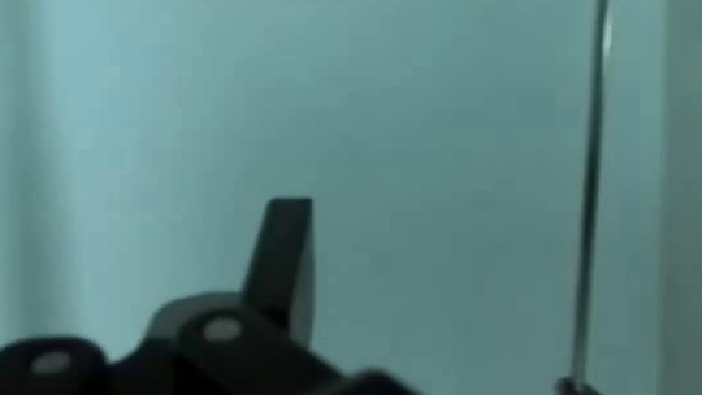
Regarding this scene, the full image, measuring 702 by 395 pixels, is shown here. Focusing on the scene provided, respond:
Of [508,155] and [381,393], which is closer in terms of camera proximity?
[381,393]

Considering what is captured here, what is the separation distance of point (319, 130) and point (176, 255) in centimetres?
6.5

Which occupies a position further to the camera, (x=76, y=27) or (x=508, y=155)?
(x=76, y=27)

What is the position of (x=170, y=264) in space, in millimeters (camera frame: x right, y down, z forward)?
(-55, 20, 295)

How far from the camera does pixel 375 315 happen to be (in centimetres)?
26.8

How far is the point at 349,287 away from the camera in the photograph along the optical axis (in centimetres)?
27.0

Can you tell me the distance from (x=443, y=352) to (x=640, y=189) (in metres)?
0.072

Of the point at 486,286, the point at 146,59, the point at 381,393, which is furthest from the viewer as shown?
the point at 146,59

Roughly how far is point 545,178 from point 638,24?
44 millimetres

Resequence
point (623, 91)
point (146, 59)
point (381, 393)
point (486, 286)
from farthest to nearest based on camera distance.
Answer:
point (146, 59), point (486, 286), point (623, 91), point (381, 393)

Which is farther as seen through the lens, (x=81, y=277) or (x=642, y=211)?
(x=81, y=277)

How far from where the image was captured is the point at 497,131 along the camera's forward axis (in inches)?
9.39

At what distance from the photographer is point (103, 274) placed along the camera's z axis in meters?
0.307

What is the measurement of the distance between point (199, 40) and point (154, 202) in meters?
0.053

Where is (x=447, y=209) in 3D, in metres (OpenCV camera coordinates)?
(0.025, 0.003, 0.251)

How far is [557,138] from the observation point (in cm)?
23.0

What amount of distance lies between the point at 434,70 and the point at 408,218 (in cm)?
4.1

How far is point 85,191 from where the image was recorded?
0.303 meters

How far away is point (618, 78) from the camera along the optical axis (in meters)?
0.218

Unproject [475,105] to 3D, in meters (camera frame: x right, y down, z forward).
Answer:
(0.032, -0.023, 0.240)

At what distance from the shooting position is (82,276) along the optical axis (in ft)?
1.019

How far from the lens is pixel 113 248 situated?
0.303 metres

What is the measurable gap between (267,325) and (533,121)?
0.136m
